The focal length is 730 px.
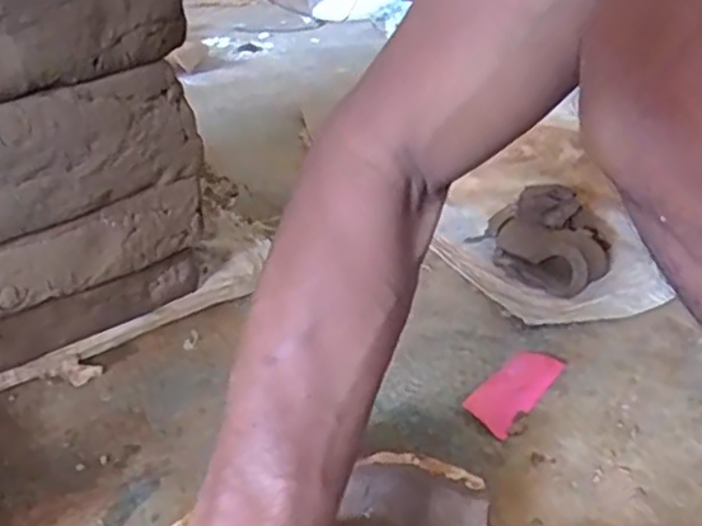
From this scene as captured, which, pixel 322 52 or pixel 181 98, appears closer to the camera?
pixel 181 98

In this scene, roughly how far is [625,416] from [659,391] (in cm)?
4.5

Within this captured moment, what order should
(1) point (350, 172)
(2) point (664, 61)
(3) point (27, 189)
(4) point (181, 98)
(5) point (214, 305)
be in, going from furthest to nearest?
(5) point (214, 305), (4) point (181, 98), (3) point (27, 189), (1) point (350, 172), (2) point (664, 61)

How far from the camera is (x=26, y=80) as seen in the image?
53.1 cm

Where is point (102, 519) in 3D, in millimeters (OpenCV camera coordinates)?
(-176, 181, 519)

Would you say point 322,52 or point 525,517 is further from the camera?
point 322,52

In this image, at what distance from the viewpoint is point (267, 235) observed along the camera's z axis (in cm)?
86.6

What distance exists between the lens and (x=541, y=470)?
1.801 ft

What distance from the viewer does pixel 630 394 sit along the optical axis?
61.8cm

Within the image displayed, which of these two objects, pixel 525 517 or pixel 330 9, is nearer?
pixel 525 517

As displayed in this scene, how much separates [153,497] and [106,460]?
0.185 feet

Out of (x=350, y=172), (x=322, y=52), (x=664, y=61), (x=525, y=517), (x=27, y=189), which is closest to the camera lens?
(x=664, y=61)

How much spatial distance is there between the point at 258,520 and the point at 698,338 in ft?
1.69

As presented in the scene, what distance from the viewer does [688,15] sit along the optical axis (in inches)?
6.90

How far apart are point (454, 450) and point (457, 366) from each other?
101 millimetres

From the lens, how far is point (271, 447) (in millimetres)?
306

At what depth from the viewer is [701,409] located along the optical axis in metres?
0.60

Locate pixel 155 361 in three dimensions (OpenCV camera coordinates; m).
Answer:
(-0.180, 0.091, 0.676)

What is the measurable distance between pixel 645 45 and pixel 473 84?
12.3cm

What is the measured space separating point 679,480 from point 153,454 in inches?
15.63

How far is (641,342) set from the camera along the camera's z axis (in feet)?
2.22

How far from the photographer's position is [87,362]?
0.66 m

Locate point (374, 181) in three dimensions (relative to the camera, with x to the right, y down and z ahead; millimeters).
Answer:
(11, -38, 342)
